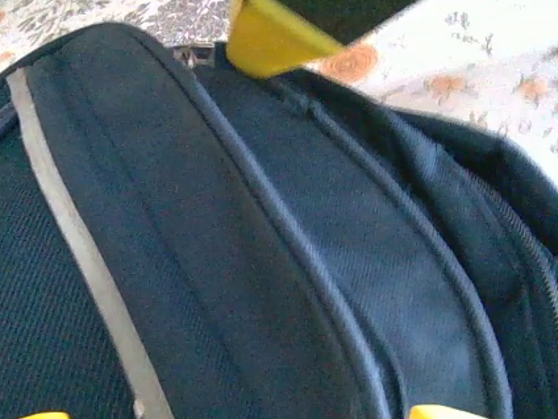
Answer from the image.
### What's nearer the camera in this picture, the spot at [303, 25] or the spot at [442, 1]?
The spot at [303, 25].

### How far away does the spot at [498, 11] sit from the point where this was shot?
~35.8 cm.

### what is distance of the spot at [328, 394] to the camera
~11.5 cm.

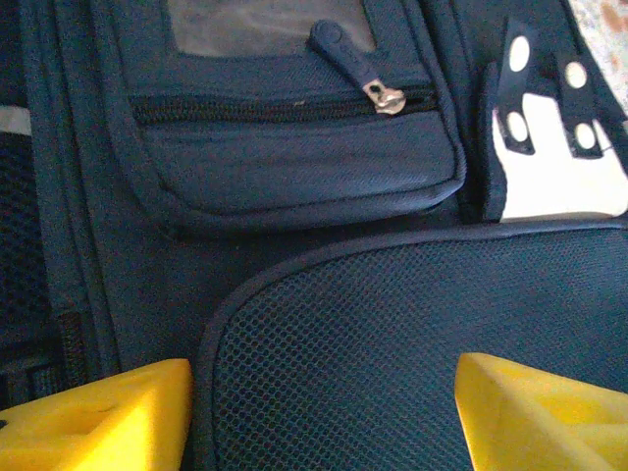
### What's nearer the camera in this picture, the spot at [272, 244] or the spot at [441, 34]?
The spot at [272, 244].

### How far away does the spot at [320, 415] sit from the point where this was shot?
~10.6 cm.

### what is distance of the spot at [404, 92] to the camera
~15.3 cm.

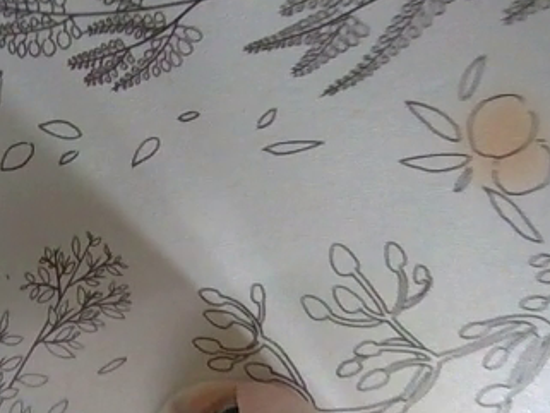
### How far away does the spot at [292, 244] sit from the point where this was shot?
~11.4 cm.

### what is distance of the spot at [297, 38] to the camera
~10.8 cm.

